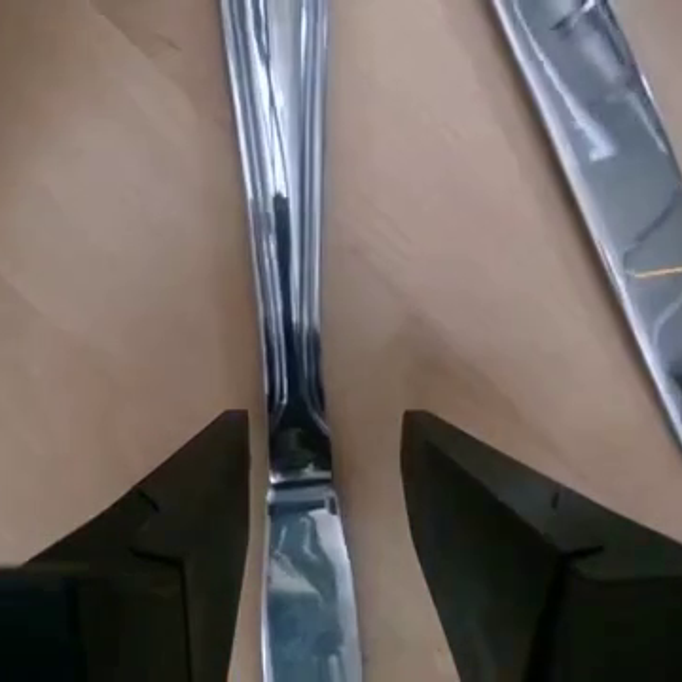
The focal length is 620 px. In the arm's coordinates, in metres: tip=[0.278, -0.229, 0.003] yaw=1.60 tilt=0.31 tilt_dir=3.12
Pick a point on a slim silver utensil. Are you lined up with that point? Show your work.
Slim silver utensil: at (576, 63)
Spot straight below the gripper: (328, 438)
Error right in the picture ≈ 0.045 m
Error up in the picture ≈ 0.069 m
Picture right, in the arm's axes = (cos(yaw), sin(yaw)) = (cos(1.60), sin(1.60)) = (-0.029, 1.000)
Picture up, in the arm's axes = (-sin(yaw), cos(yaw)) = (-1.000, -0.029)
Move = error right · picture right + error up · picture up = 0.045 · (-0.029, 1.000) + 0.069 · (-1.000, -0.029) = (-0.070, 0.043) m
Target = tip + move = (0.278, -0.229) + (-0.070, 0.043) = (0.208, -0.186) m
Distance to move = √((-0.070)² + 0.043²) = 0.082 m
Lined up (within 0.02 m)? 0.082 ≥ 0.02, so no
